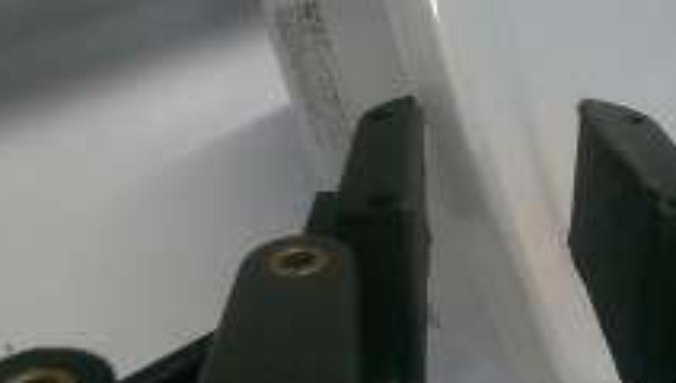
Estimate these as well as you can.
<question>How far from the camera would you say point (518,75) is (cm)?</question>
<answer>The distance between the lens and point (518,75) is 10.5 cm.</answer>
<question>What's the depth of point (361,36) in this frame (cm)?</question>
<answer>In camera coordinates, point (361,36) has a depth of 11.1 cm.</answer>
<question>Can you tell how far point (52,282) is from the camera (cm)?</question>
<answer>The z-distance from the camera to point (52,282) is 15.4 cm.</answer>
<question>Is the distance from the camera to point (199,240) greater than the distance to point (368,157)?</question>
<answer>Yes</answer>
